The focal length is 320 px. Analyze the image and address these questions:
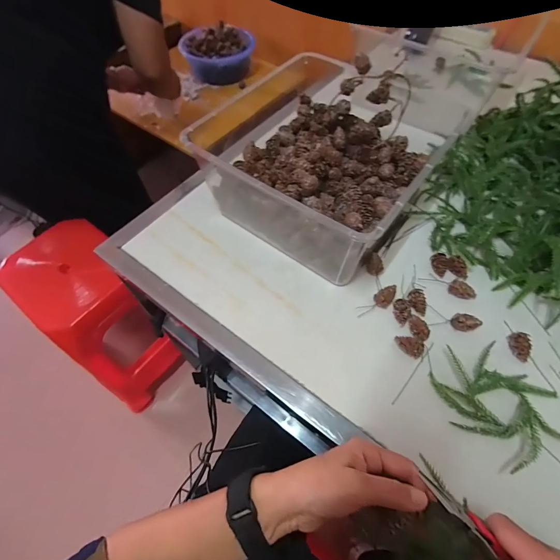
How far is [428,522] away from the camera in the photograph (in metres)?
0.261

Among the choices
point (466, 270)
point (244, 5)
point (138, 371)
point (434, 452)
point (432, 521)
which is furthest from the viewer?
point (244, 5)

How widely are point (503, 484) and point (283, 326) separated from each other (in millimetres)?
295

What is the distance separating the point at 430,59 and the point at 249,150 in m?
0.590

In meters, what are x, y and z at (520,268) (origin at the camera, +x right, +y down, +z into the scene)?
(0.354, -0.017, 0.471)

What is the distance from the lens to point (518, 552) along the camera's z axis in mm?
238

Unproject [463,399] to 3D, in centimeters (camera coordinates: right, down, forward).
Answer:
(21.1, 13.8, 36.8)

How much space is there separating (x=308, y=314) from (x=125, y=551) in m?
0.305

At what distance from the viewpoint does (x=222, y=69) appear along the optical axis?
3.837 feet

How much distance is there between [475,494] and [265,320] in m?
0.299

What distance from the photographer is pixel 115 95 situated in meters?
1.050

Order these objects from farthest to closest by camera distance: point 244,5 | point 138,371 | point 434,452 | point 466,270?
point 244,5 → point 138,371 → point 466,270 → point 434,452

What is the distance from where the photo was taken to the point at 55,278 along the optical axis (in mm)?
816

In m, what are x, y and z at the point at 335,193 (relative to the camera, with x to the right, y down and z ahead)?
(0.082, -0.129, 0.477)

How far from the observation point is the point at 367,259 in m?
0.469

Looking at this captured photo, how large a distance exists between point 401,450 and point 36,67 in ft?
3.963

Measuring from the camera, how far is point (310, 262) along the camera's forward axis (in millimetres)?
467

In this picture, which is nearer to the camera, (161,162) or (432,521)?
(432,521)

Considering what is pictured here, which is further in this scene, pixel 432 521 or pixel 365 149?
pixel 365 149

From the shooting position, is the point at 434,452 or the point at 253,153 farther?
the point at 253,153

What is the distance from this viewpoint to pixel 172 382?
1153mm

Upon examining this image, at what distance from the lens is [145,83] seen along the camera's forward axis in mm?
829

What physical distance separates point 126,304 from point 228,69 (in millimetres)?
939
